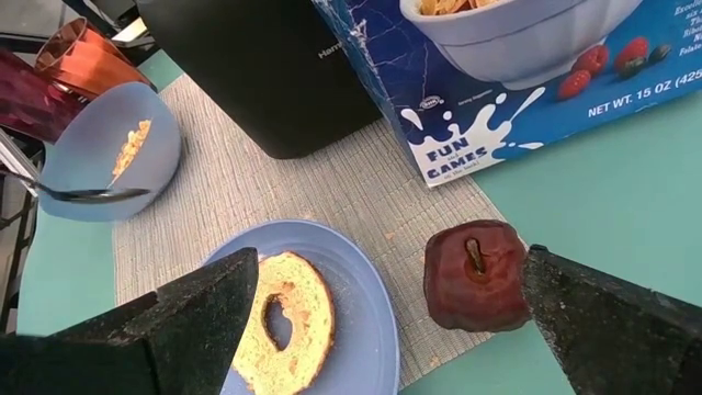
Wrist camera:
Would the dark red fruit near (475,278) survive a crop that discards everything to the right of the gripper?
Answer: no
Is less or more of the dark red fruit near (475,278) found on the photo's left half than on its right half?
Answer: less
